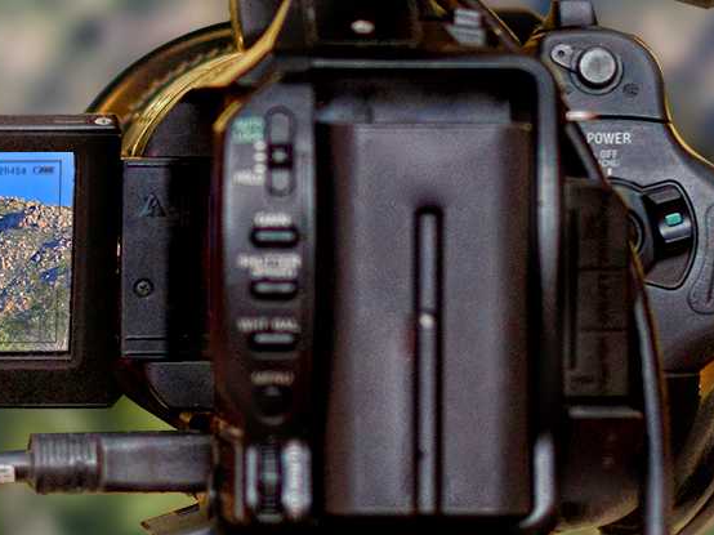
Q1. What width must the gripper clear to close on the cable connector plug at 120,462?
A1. 1.0cm

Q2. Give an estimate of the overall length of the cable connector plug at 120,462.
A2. 3.2cm

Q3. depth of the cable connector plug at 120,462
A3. 30.3cm

